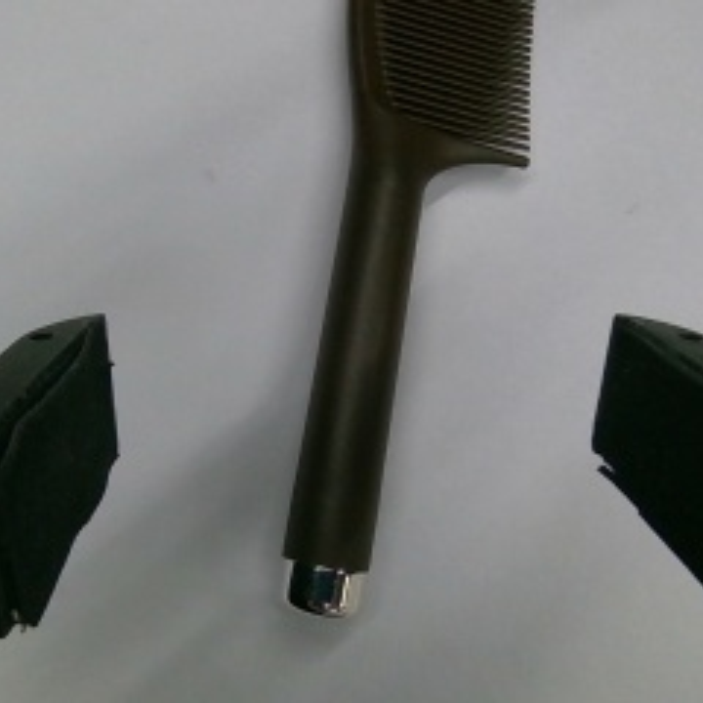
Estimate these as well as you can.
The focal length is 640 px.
**Question:** What depth would a depth sensor at the camera report for the handle? Roughly is fine. Tell me briefly.
**Answer:** Somewhere near 0.13 meters.

**Question:** Along its longest axis, how long is the handle? Roughly is fine. Tell me briefly.
**Answer:** About 0.09 meters, I think.

**Question:** To pick up the handle, how wide is it across? Roughly is fine. Tell me briefly.
**Answer:** 0.02 meters wide.

